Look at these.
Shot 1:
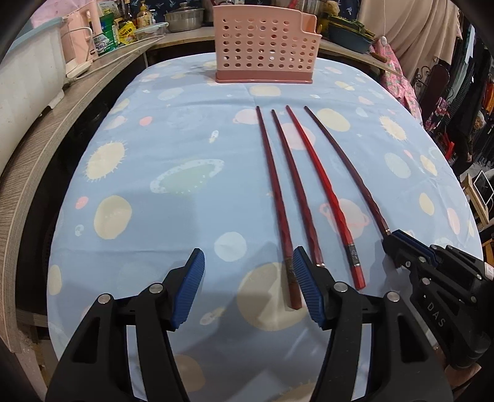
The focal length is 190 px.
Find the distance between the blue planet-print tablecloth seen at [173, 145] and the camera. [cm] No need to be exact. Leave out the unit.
20
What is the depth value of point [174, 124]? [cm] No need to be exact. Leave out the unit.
22
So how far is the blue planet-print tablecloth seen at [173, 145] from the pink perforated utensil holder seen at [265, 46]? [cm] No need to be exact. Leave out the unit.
22
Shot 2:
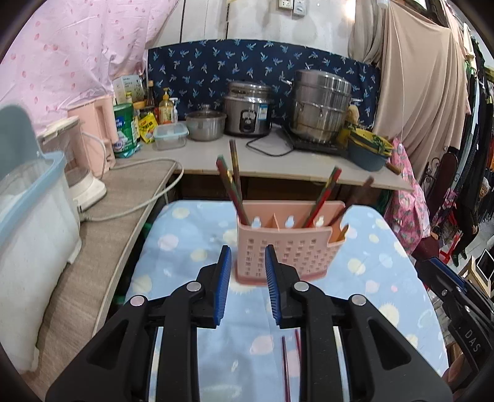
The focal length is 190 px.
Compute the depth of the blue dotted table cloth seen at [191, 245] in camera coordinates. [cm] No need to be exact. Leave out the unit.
39
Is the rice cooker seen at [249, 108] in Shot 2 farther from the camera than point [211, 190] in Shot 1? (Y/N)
Y
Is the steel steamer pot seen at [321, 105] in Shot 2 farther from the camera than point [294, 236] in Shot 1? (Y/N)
Y
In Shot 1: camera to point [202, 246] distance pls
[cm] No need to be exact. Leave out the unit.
14
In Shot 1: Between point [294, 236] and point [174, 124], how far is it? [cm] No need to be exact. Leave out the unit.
19
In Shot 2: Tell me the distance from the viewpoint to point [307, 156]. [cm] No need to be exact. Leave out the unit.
76
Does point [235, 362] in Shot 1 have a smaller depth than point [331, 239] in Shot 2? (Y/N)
Y
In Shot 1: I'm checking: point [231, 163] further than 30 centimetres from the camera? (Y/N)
N
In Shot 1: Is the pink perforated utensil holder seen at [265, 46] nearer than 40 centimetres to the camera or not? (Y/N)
Y
